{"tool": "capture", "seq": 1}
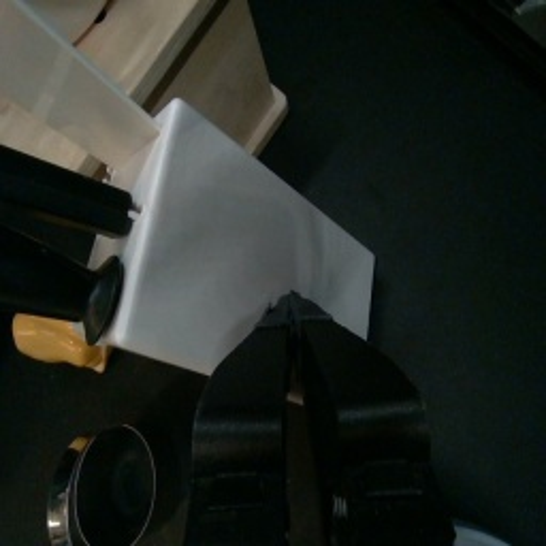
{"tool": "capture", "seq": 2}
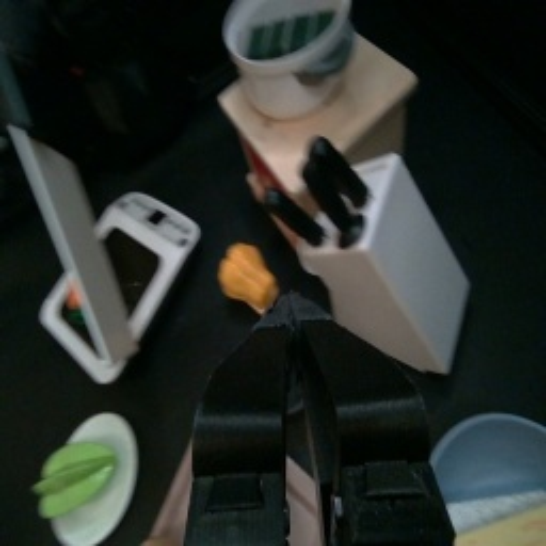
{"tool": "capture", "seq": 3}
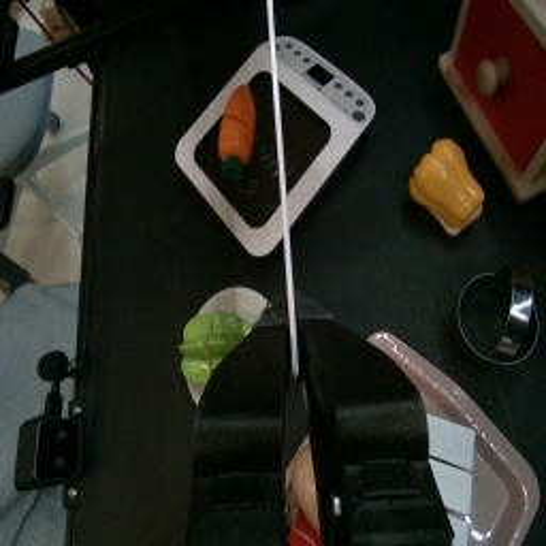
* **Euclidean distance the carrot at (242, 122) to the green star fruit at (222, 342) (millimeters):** 150
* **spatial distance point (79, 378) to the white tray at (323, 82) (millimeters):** 330
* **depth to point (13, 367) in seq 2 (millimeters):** 415
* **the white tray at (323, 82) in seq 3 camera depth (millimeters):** 334
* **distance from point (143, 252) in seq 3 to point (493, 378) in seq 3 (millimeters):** 334
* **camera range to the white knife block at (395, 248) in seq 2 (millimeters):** 239
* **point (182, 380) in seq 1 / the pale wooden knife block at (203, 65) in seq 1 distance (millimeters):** 141
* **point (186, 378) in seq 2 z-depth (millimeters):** 348
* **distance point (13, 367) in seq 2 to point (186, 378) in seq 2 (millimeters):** 244
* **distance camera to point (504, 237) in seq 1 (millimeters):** 182
